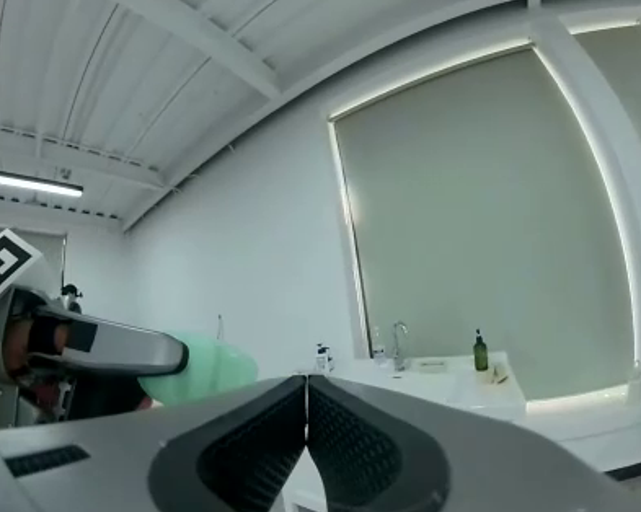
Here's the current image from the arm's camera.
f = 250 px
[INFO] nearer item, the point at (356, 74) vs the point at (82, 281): the point at (356, 74)
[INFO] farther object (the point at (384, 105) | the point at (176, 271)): the point at (176, 271)
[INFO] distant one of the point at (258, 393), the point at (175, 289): the point at (175, 289)
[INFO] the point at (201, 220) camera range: 7.9 feet
